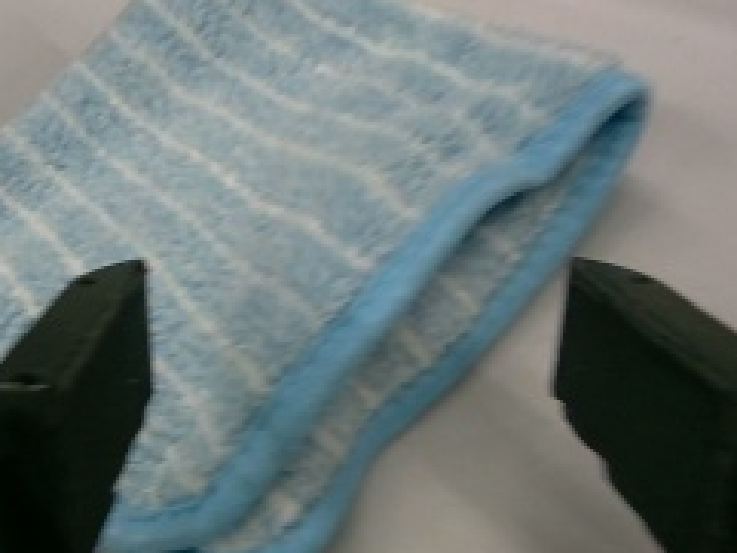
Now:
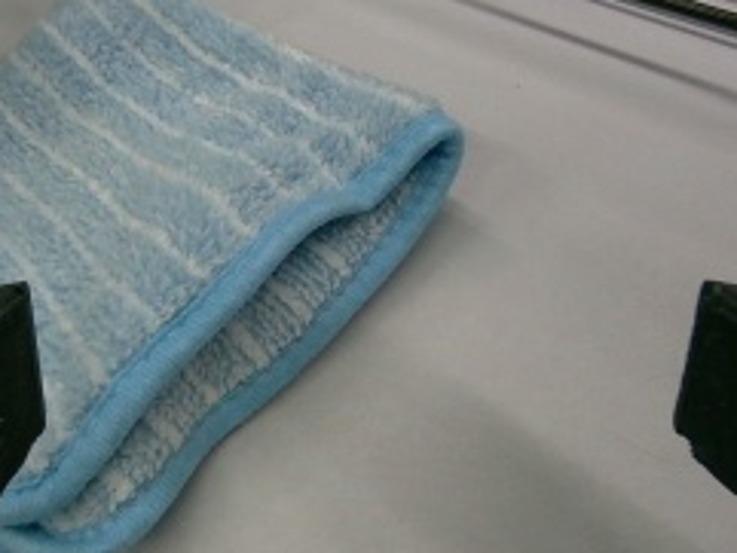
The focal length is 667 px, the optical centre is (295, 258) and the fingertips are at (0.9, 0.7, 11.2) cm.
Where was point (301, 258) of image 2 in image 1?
[466, 242]
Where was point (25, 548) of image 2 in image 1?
out of view
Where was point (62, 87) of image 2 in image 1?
[168, 63]
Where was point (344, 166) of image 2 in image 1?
[509, 136]
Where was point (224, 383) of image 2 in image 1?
[385, 386]
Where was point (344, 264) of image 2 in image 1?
[512, 247]
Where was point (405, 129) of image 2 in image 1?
[581, 91]
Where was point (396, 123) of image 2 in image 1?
[569, 84]
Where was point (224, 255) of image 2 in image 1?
[389, 242]
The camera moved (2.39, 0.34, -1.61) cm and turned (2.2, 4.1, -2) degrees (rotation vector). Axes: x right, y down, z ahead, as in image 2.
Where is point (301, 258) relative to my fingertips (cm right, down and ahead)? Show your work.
Match in image 1: (466, 242)
Lens distortion: small
Corrected for the turn = (466, 242) rotated by (-2.2, -4.1, 2) degrees = (416, 273)
Disparity in x = 416 − 301 = 115 px
Pixels from centre = 416 − 295 = 121 px
Depth = (focal length × move right − pixels from centre × move ahead) ÷ disparity = (667 × 2.39 − 121 × (-1.61)) ÷ 115 = (1594.13 − (-194.81)) ÷ 115 = 1788.94 ÷ 115 = 15.6 cm
Right of the camera = (x − centre x) × depth ÷ focal length = (301 − 295) × 15.6 ÷ 667 = 0.1 cm
Down from the camera = (y − centre y) × depth ÷ focal length = (258 − 258) × 15.6 ÷ 667 = 0.0 cm
Offset = (right, down, depth) − fingertips = (0.1, 0.0, 15.6) − (0.9, 0.7, 11.2) = (-0.8, -0.7, 4.4) cm
Between the fingers? no
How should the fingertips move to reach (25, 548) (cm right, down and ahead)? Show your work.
Match in image 1: out of view, so can't triangulate
Estimated depth ≈ 13.8 cm
Right of the camera = (x − centre x) × depth ÷ focal length = (25 − 295) × 13.8 ÷ 667 = -5.6 cm
Down from the camera = (y − centre y) × depth ÷ focal length = (548 − 258) × 13.8 ÷ 667 = 6.0 cm
Offset = (right, down, depth) − fingertips = (-5.6, 6.0, 13.8) − (0.9, 0.7, 11.2) = (-6.5, 5.3, 2.6) cm
Between the fingers? no
